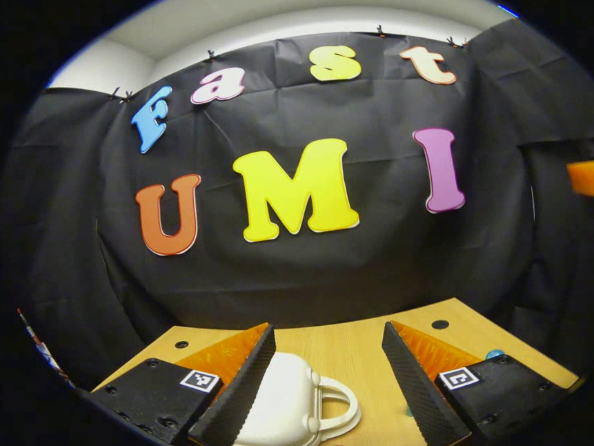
[request] What's the depth of point (493, 195) in this frame? Tell me briefly.
[reply] The camera is separated from point (493, 195) by 0.496 metres.
[request] Can you measure point (216, 219) to point (160, 257)? Tell me briefly.
[reply] The distance from point (216, 219) to point (160, 257) is 0.288 metres.
[request] What is the direct line distance between point (493, 195) and point (413, 131)? Answer in a sentence.
[reply] The real-world distance between point (493, 195) and point (413, 131) is approximately 0.363 metres.
[request] Using depth, how far is point (411, 154) from point (421, 290)? Tell me briefly.
[reply] Point (411, 154) and point (421, 290) are 0.467 metres apart.
[request] camera to point (411, 154) distance pls
Tell me briefly.
[reply] The distance between the lens and point (411, 154) is 0.546 metres.
[request] Depth estimate for point (160, 257), please. Tell me briefly.
[reply] Point (160, 257) lies at roughly 0.662 metres from the camera.
[request] Find out if point (216, 219) is farther than 0.3 metres from the camera
[reply] yes
[request] What is the depth value of point (413, 131)? Tell me briefly.
[reply] By my estimate, point (413, 131) is 0.541 metres from the camera.
